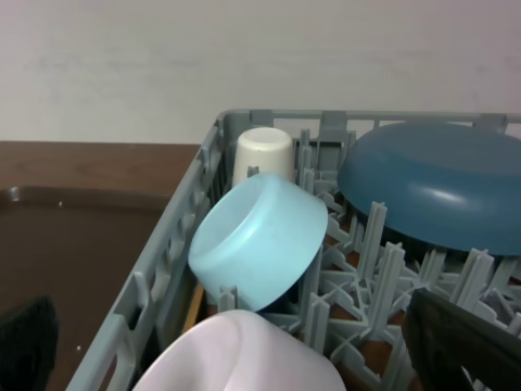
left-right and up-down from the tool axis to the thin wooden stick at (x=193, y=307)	left 2.6 cm, down 13.3 cm
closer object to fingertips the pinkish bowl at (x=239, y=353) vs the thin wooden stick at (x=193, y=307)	the pinkish bowl
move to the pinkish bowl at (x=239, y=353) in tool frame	right 0.6 cm, down 6.0 cm, forward 4.2 cm
